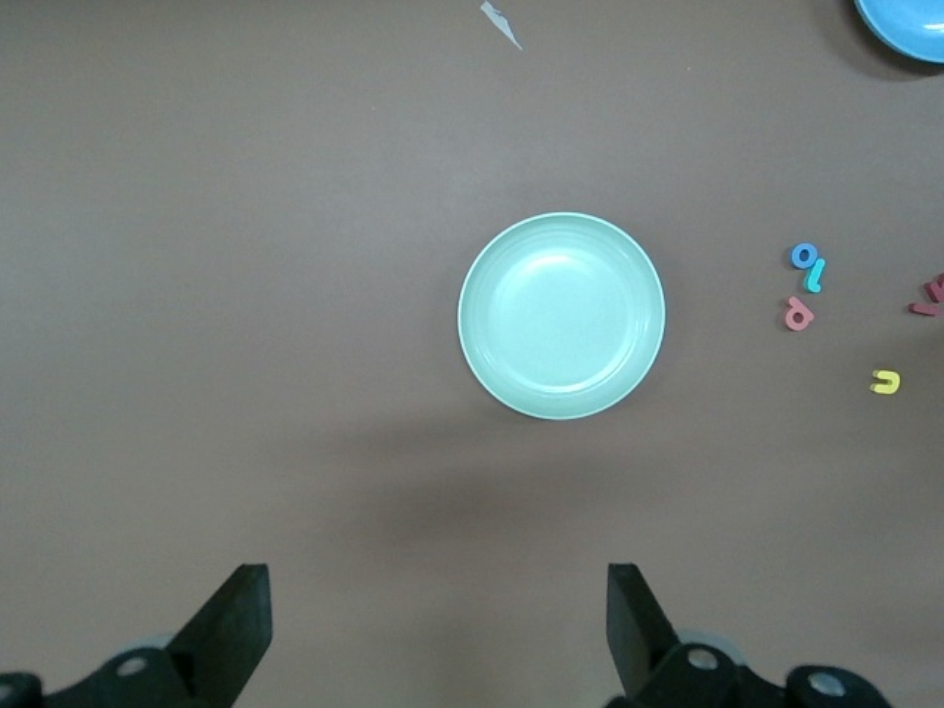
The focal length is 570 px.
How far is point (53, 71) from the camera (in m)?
0.531
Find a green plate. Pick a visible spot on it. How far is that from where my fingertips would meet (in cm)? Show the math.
Where the fingertips would meet: pixel (440, 576), depth ≈ 16.4 cm
Green plate: pixel (562, 301), depth ≈ 55.9 cm
Forward = object depth − fingertip depth = 55.9 − 16.4 = 39.5 cm
Right of the fingertips ≈ 9.4 cm
Down from the fingertips ≈ -12.0 cm
Total distance = √(forward² + right² + down²) = √(39.5² + 9.4² + (-12.0)²) = 42.3 cm
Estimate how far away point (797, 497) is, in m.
0.594
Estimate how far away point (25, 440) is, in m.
0.576
